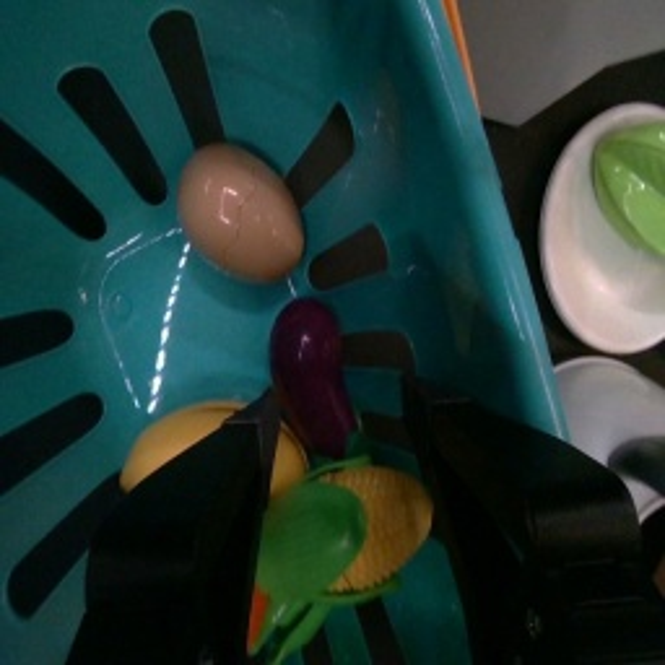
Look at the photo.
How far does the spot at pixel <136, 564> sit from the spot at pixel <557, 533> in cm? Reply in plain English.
In the real scene, the spot at pixel <557, 533> and the spot at pixel <136, 564> are separated by 7.3 cm, point to point.

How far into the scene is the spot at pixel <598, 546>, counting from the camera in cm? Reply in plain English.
Looking through the camera, the spot at pixel <598, 546> is about 7.1 cm away.

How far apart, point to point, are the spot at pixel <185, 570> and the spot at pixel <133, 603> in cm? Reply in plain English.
The actual distance between the spot at pixel <185, 570> and the spot at pixel <133, 603> is close to 1.0 cm.

